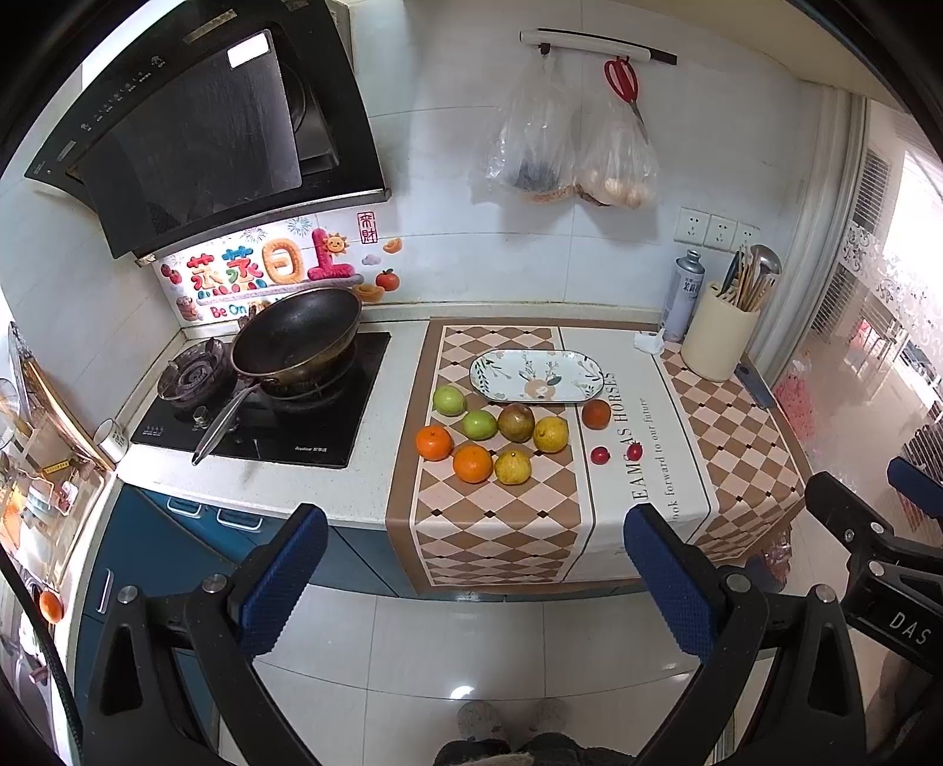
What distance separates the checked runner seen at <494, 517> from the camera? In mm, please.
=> Looks like 537 millimeters.
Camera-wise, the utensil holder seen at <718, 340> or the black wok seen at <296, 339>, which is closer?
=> The utensil holder is in front.
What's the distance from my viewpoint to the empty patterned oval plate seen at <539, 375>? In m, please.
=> 0.748 meters from the camera.
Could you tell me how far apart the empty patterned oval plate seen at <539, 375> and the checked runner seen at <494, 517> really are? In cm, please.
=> Somewhere around 33.2 centimeters.
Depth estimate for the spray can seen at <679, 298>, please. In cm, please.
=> Close to 75.4 centimeters.
